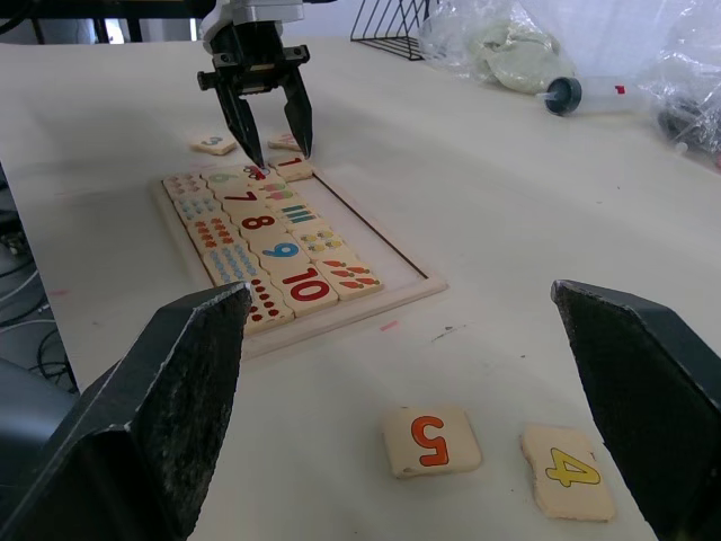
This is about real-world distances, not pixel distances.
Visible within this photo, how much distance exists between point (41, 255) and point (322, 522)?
0.728 feet

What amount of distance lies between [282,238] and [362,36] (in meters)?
0.759

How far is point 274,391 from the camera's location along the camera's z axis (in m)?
0.189

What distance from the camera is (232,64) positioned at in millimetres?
331

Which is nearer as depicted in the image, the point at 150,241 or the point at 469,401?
the point at 469,401

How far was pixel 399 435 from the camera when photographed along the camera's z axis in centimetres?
17.3

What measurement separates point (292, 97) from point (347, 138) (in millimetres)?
75

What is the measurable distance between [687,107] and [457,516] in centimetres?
53.4

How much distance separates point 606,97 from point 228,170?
0.482m

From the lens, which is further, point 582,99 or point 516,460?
point 582,99

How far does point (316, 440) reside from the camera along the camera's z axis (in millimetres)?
172

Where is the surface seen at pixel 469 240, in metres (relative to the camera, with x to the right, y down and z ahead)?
(0.074, -0.018, 0.298)

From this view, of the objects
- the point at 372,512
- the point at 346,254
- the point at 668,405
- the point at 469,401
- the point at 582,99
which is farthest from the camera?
the point at 582,99

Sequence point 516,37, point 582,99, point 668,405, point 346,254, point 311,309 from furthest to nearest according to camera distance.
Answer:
point 516,37 → point 582,99 → point 346,254 → point 311,309 → point 668,405

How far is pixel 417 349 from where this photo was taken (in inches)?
8.47

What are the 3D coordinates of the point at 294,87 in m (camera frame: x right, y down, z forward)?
(-0.054, -0.152, 0.369)

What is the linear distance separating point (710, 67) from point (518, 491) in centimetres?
56.1

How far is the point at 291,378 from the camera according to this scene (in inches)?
7.69

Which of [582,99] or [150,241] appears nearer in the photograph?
[150,241]

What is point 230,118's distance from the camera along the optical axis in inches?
13.90

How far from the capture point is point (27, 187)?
0.315 meters

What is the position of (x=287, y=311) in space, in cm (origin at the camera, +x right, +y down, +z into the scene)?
(-3.6, 2.2, 22.3)

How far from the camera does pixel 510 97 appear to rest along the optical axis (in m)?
0.608
